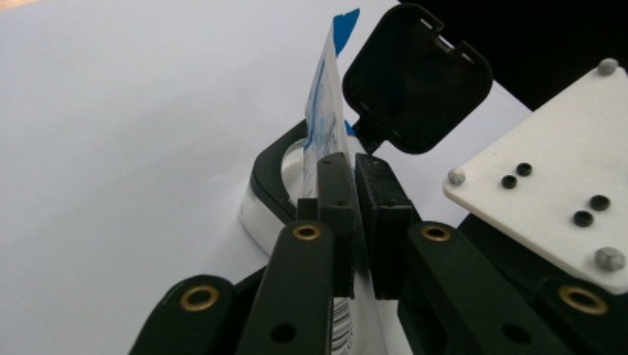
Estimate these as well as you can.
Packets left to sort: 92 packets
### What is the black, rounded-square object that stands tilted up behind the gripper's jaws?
An open flip-up lid

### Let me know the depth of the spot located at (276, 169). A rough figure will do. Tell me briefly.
About 19 cm.

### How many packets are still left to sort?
There are 92 packets left to sort.

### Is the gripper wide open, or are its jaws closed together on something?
The gripper is closed, with its jaws pinched on a thin packet.

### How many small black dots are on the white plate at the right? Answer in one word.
Four

